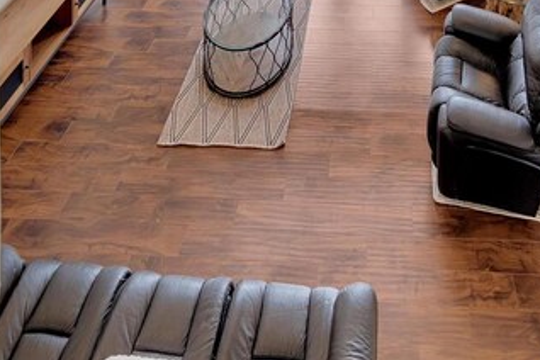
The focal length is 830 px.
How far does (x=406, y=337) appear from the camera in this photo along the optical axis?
13.3 ft

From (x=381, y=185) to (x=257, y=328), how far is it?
2.27 metres

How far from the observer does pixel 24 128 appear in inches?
241

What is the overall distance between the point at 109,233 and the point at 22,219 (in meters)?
0.55

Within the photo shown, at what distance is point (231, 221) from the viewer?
16.5ft

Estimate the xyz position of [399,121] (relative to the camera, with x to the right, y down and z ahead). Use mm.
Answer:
(950, -428, 5996)

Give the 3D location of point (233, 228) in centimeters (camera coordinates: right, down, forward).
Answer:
(-21, 28, 497)

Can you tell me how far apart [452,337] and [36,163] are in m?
3.07

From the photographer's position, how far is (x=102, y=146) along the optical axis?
19.3 ft

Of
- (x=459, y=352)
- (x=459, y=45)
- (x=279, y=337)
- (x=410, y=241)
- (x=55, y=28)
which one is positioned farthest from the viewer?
(x=55, y=28)

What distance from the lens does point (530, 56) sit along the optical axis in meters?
4.56

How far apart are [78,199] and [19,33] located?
5.16 feet

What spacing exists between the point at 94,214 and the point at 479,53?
2.83 meters

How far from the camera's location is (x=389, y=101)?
6.28 metres

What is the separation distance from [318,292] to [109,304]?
0.81 metres

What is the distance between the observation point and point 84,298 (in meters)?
3.42

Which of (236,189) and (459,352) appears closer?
(459,352)

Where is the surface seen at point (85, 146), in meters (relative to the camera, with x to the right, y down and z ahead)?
(-1.25, -0.23, 5.89)

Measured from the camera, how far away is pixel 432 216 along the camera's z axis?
16.2 ft

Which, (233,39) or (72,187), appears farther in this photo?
(233,39)

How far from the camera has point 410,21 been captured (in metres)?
7.56

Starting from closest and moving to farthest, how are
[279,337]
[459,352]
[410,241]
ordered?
[279,337] → [459,352] → [410,241]

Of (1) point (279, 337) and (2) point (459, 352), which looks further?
(2) point (459, 352)
